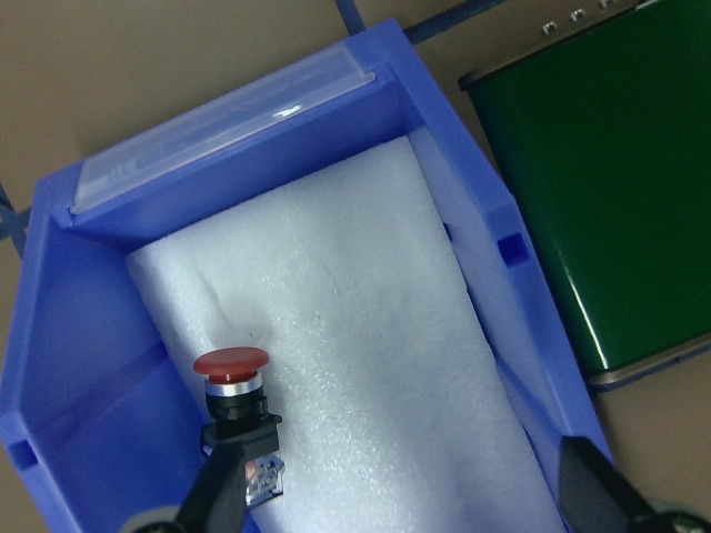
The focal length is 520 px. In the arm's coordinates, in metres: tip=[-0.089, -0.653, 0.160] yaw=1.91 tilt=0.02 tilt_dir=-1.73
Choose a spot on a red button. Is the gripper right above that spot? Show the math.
Red button: at (228, 365)
Where the gripper would land: (386, 349)
Offset right in the picture ≈ -0.078 m
Offset up in the picture ≈ 0.002 m
Picture right, in the arm's axes = (cos(yaw), sin(yaw)) = (cos(1.91), sin(1.91)) = (-0.333, 0.943)
Picture up, in the arm's axes = (-sin(yaw), cos(yaw)) = (-0.943, -0.333)
Move = offset right * picture right + offset up * picture up = -0.078 * (-0.333, 0.943) + 0.002 * (-0.943, -0.333) = (0.024, -0.074) m
Goal = tip + move = (-0.089, -0.653) + (0.024, -0.074) = (-0.065, -0.727) m
Length of the move = sqrt(0.024^2 + (-0.074)^2) = 0.078 m
Lined up (within 0.02 m)? 0.078 >= 0.02, so no
